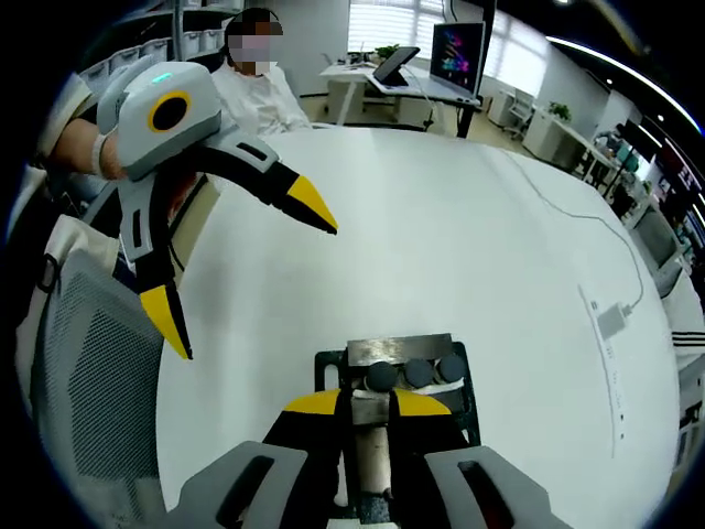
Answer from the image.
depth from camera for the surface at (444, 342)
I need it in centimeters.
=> 16.4cm.
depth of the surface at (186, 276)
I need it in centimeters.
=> 23.4cm.
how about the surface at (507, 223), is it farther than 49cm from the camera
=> No.
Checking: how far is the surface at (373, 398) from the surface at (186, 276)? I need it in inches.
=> 10.3in.
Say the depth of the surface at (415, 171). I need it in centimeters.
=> 36.9cm.
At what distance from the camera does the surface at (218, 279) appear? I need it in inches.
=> 9.2in.
